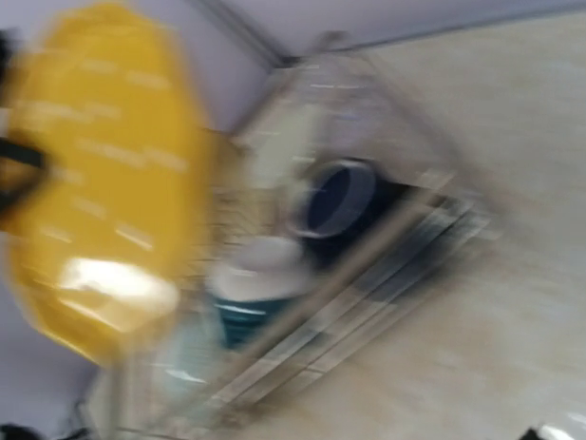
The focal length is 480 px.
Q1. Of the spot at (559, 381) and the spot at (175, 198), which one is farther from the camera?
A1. spot at (559, 381)

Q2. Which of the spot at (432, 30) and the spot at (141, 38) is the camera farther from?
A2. spot at (432, 30)

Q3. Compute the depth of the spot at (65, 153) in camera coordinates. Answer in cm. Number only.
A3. 27.5

